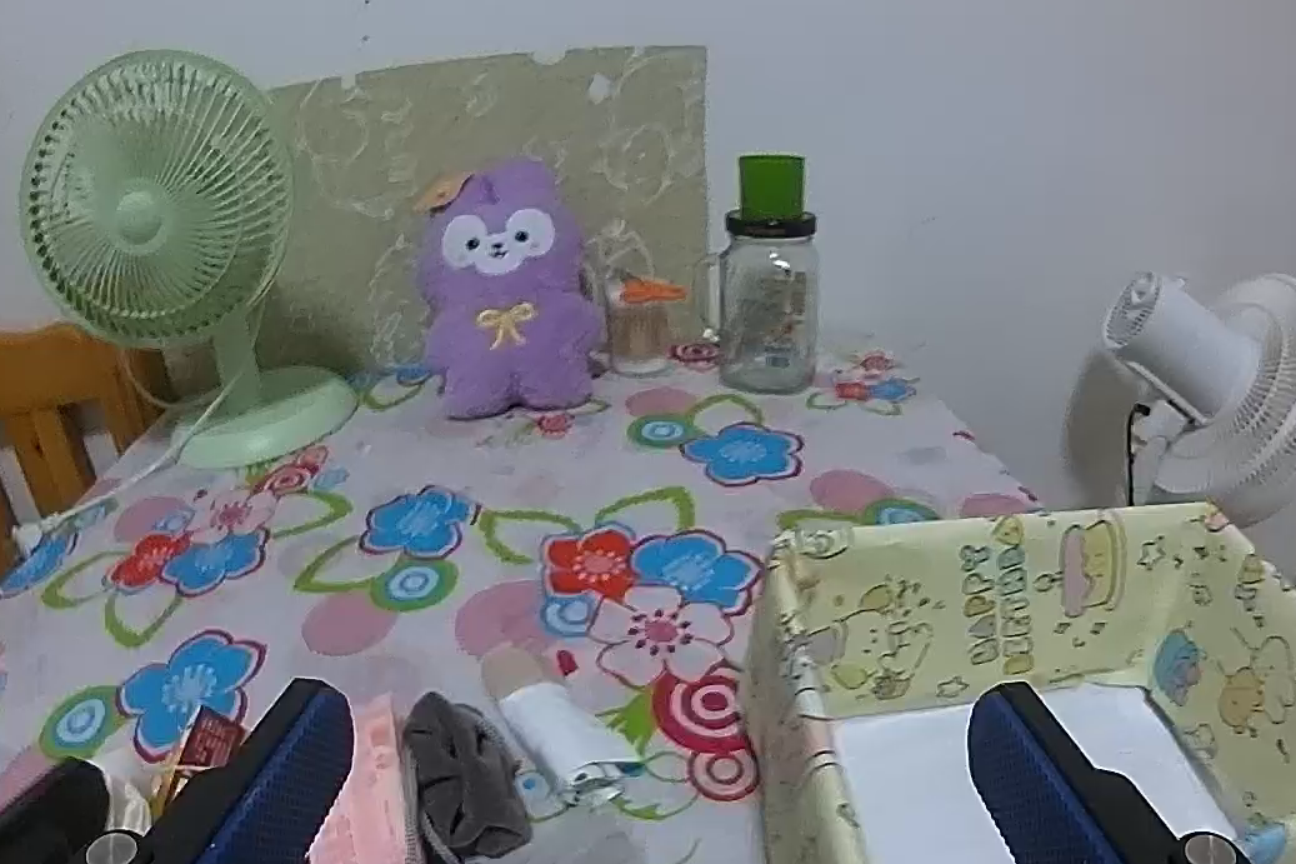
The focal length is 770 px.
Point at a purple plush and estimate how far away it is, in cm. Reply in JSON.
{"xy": [515, 329], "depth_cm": 57.3}
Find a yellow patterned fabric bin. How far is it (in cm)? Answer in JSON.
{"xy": [1161, 599], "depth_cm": 27.1}
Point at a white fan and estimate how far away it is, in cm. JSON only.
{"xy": [1251, 379], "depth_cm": 59.2}
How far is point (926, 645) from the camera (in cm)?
27.1
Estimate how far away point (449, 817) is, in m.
0.24
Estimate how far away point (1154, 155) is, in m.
0.68
